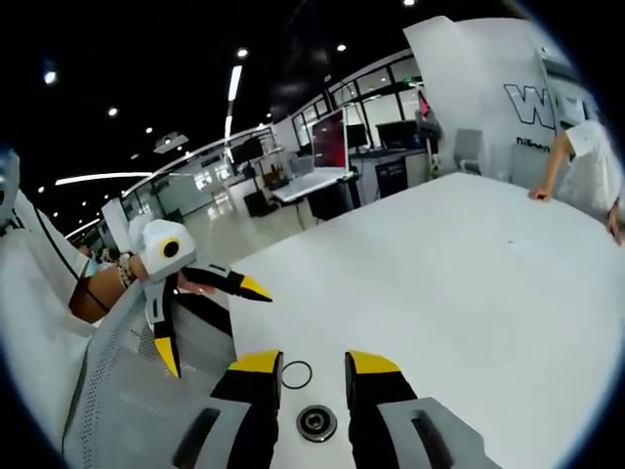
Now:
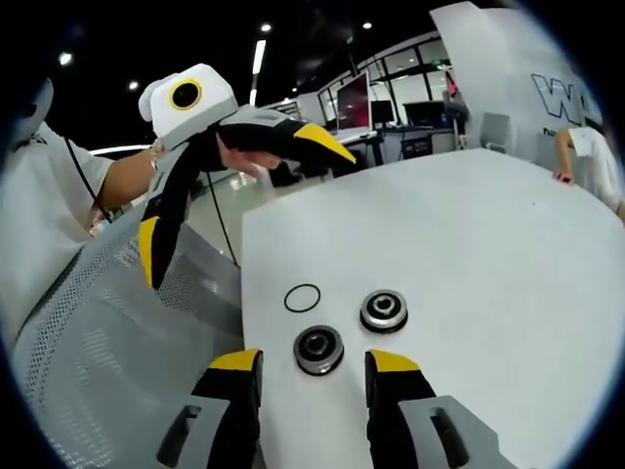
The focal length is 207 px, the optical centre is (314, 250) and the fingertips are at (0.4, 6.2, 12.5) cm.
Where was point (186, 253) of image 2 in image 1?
[182, 333]
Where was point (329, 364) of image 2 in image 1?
[327, 435]
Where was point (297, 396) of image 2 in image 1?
[304, 458]
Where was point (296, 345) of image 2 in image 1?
[298, 421]
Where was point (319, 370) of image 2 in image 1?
[319, 439]
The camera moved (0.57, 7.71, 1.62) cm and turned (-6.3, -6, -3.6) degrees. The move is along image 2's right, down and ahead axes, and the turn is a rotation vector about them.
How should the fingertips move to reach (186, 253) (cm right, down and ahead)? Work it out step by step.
Match in image 1: (182, 333)
Lens distortion: too large to triangulate
Depth by eye ≈ 24.9 cm
Right of the camera ≈ -17.9 cm
Down from the camera ≈ 0.4 cm
Offset = (right, down, depth) − fingertips = (-17.9, 0.4, 24.9) − (0.4, 6.2, 12.5) = (-18.3, -5.8, 12.4) cm
Is that point where the fingertips would close? no
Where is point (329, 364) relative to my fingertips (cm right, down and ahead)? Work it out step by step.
Match in image 1: (327, 435)
Lens distortion: too large to triangulate
Depth by eye ≈ 14.2 cm
Right of the camera ≈ 1.2 cm
Down from the camera ≈ 8.8 cm
Offset = (right, down, depth) − fingertips = (1.2, 8.8, 14.2) − (0.4, 6.2, 12.5) = (0.8, 2.6, 1.7) cm
Is that point where the fingertips would close? no
